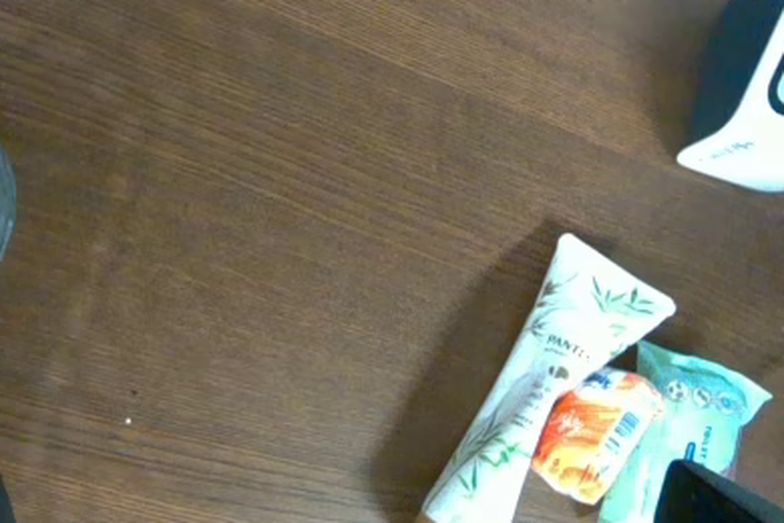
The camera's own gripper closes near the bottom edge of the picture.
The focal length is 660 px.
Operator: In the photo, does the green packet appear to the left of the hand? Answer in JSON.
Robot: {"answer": false}
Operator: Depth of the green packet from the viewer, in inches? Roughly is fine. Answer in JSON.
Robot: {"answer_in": 15}
